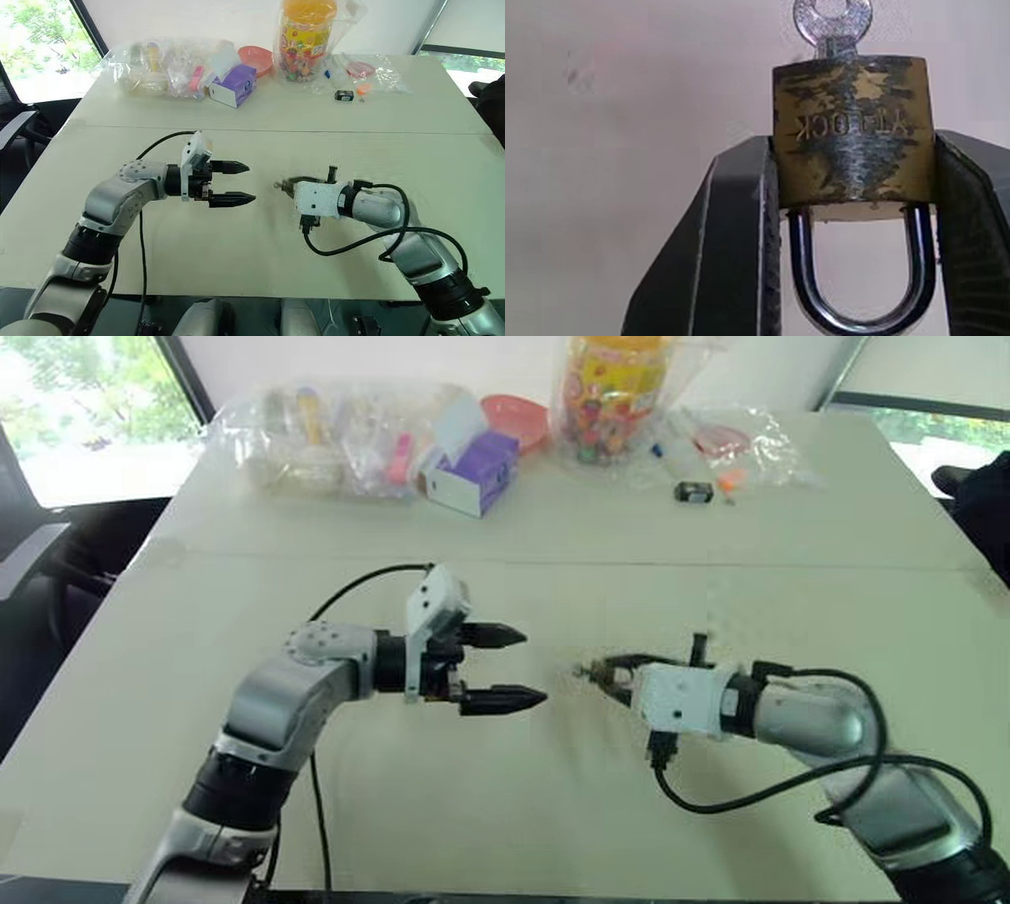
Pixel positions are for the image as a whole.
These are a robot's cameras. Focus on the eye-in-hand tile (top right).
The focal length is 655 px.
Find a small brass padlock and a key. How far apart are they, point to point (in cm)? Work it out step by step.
Small brass padlock: at (851, 151), depth ≈ 9.2 cm
Key: at (828, 20), depth ≈ 10.5 cm
Gap in the image plane ≈ 2.0 cm
Depth gap = 10.5 - 9.2 = 1.3 cm
Total distance = √(gap in the image plane² + depth gap²) = √(2.0² + 1.3²) = 2.4 cm
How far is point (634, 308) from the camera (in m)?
0.064
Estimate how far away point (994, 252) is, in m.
0.068
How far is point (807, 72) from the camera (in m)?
0.098
